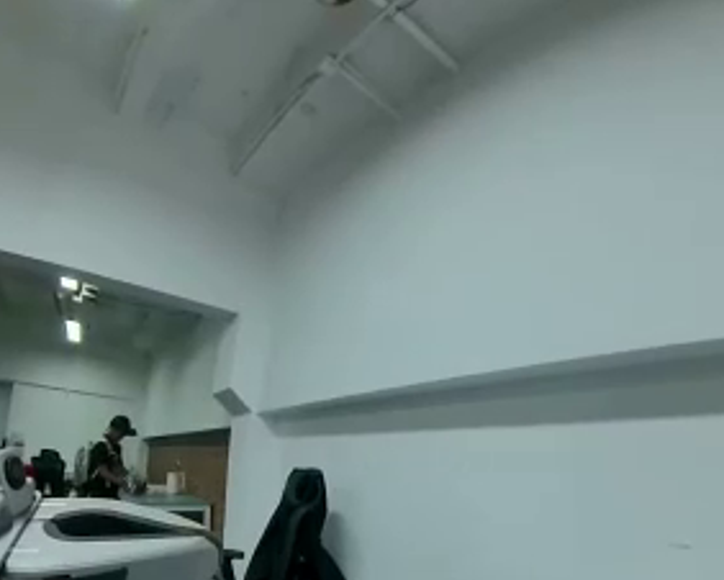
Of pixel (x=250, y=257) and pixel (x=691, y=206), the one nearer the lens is pixel (x=691, y=206).
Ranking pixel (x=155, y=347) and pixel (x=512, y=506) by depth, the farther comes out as pixel (x=155, y=347).
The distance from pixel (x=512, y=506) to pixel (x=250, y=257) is 244 cm.
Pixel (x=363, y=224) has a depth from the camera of 205 cm.
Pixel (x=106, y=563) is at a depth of 14 cm.
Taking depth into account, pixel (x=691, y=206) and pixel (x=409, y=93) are 171 cm apart.
